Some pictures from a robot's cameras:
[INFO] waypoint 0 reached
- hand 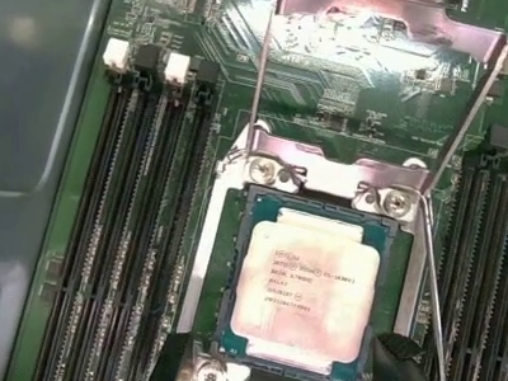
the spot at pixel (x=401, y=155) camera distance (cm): 17.4
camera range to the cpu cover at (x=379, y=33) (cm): 17.5
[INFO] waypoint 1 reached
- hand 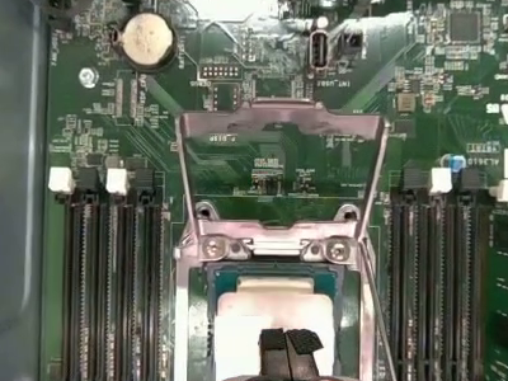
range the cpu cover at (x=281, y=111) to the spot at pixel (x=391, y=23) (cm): 8.3
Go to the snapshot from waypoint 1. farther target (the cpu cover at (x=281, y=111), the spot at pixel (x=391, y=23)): spot at pixel (x=391, y=23)
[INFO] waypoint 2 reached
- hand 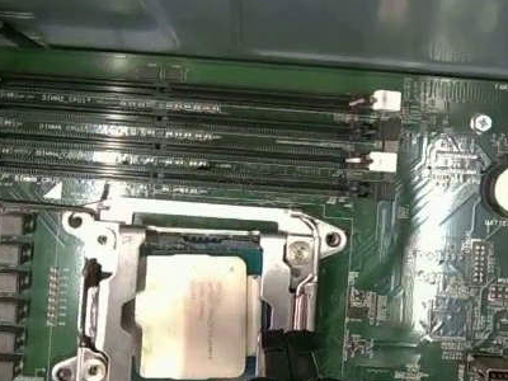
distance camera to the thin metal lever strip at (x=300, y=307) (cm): 18.1
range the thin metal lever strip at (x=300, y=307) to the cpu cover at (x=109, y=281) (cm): 6.7
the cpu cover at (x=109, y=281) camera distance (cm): 17.8
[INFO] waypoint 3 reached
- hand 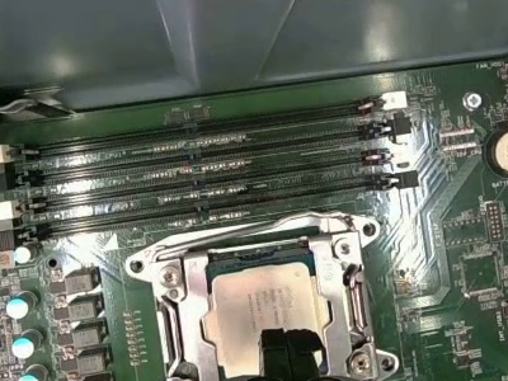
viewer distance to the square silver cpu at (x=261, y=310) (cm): 19.7
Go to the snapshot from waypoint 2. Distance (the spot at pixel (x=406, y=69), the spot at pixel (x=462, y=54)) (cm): 2.2
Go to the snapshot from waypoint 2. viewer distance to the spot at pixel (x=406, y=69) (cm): 17.9
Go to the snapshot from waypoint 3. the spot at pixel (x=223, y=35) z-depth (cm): 12.2
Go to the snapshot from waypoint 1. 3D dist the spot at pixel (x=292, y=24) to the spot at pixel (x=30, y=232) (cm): 12.8
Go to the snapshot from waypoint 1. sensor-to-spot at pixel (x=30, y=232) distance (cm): 19.1
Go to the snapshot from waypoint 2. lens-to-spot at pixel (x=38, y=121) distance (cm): 18.1
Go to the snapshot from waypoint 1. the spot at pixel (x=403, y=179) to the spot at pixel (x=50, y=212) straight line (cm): 13.3
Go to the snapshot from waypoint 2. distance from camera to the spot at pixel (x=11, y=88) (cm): 18.0
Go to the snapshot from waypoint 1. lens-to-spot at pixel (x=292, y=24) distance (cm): 19.3
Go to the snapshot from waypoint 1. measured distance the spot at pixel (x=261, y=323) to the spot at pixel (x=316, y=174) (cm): 5.9
